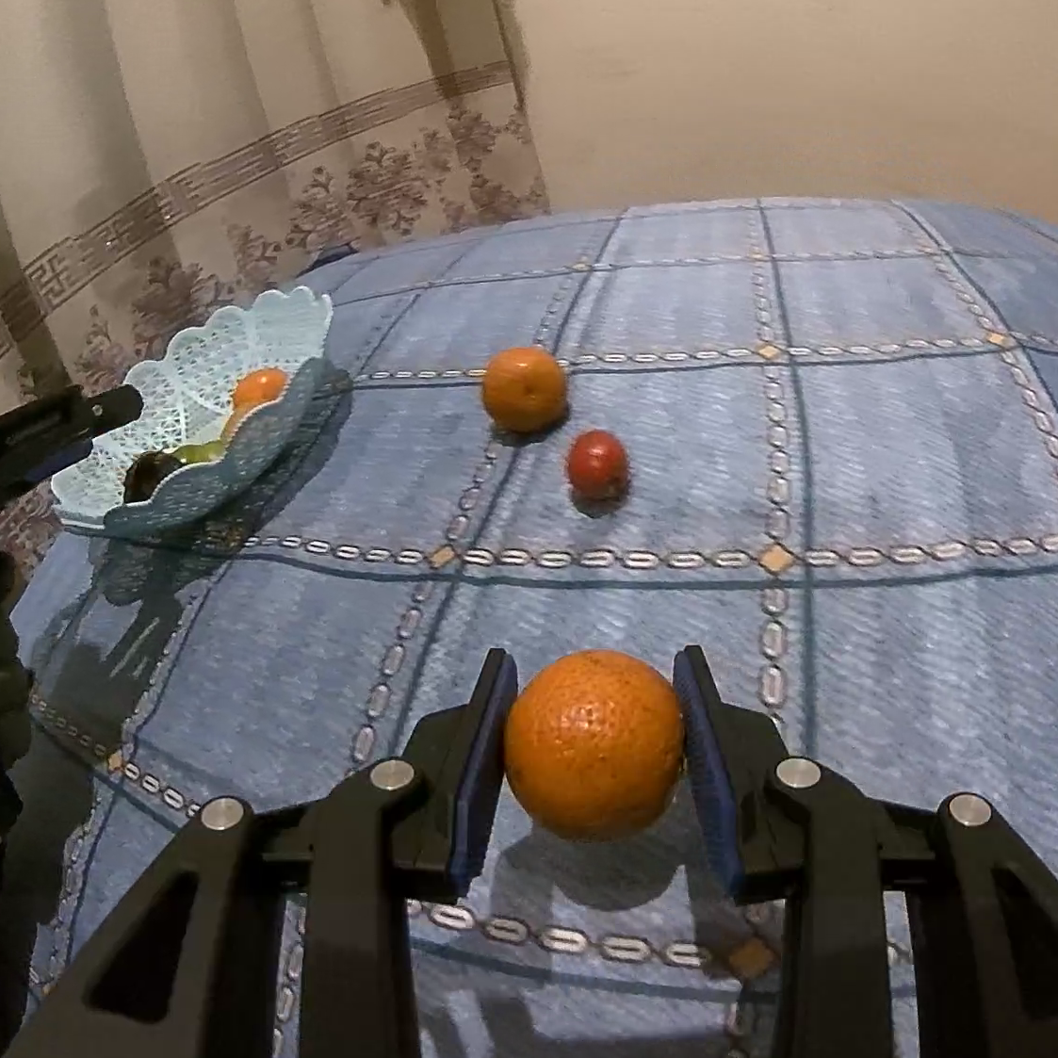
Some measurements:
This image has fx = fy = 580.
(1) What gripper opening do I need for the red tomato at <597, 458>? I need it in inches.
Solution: 0.9 inches
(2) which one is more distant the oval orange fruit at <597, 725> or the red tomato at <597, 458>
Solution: the red tomato
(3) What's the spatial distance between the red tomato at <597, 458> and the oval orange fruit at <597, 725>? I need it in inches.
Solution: 5.4 inches
